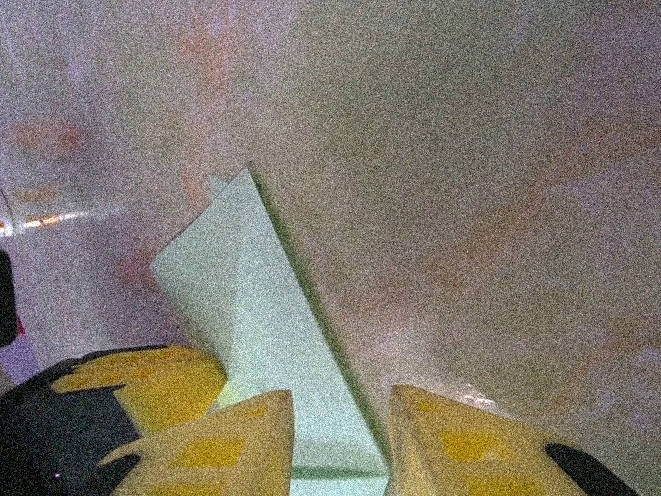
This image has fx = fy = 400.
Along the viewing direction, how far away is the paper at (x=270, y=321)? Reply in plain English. 14.3 centimeters from the camera.
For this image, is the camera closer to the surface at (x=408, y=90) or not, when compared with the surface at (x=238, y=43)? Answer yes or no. Yes
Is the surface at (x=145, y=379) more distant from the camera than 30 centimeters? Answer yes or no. No
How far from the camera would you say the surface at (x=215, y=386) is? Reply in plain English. It's roughly 17.1 centimeters from the lens.
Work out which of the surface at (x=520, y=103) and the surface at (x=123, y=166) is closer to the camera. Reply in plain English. The surface at (x=520, y=103) is closer.
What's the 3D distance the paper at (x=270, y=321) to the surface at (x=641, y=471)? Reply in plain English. I get 10.7 centimeters.
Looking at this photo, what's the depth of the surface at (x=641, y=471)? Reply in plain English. 7.6 centimeters or so.
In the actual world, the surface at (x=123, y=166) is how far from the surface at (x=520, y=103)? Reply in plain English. 18.0 centimeters
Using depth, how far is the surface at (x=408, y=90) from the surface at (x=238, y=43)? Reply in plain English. Around 5.9 centimeters.
